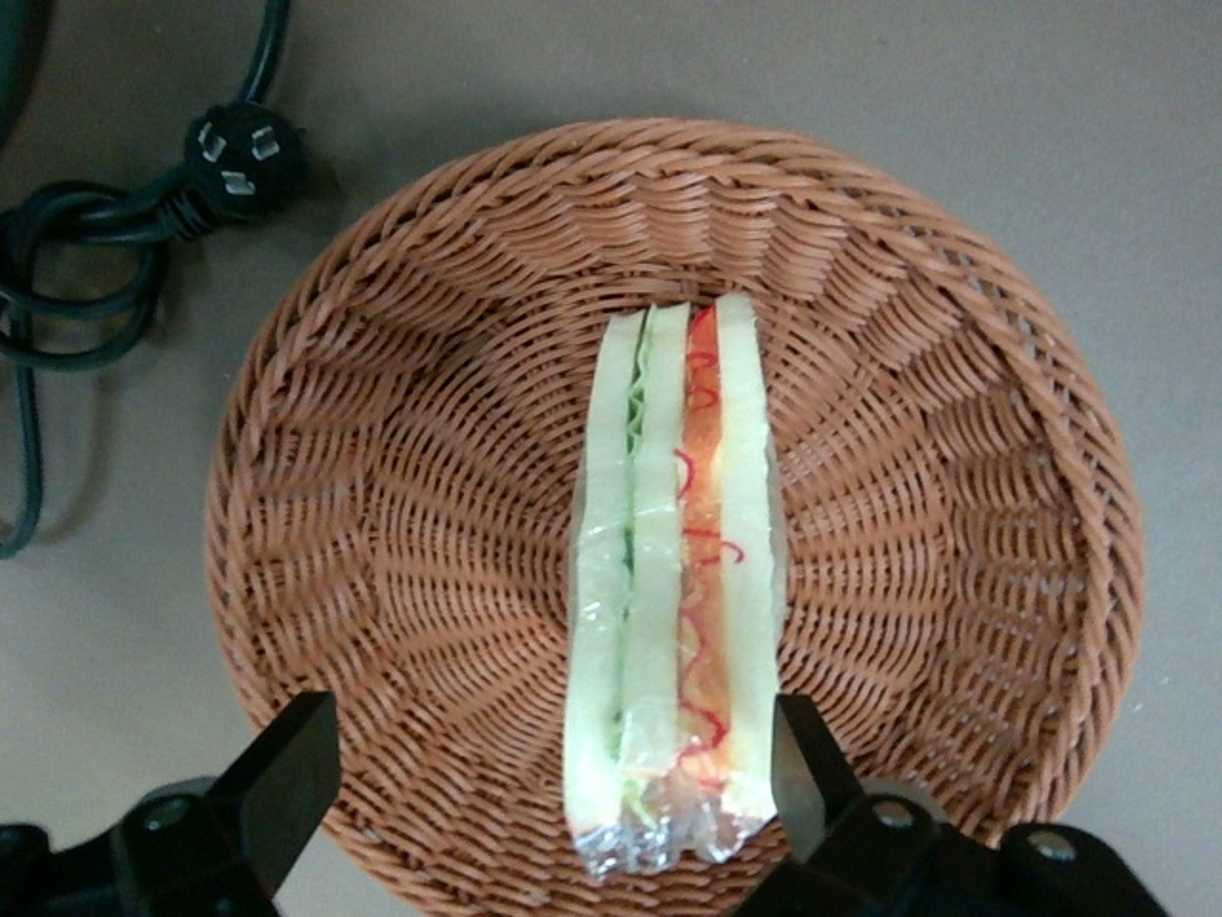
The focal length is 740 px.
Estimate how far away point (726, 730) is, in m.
0.170
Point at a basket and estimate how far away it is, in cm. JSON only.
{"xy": [382, 440], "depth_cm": 27.3}
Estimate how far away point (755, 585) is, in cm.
18.5
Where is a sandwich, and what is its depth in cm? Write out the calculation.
Position in the image: (673, 574)
Edge pixels: (668, 866), (687, 305)
Apparent size = √((687 − 668)² + (866 − 305)²) = 561 px
True size ≈ 15.3 cm
Distance from the camera = focal length × true size ÷ apparent size = 740 × 15.3 ÷ 561 = 20.2 cm
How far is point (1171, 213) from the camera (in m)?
0.233
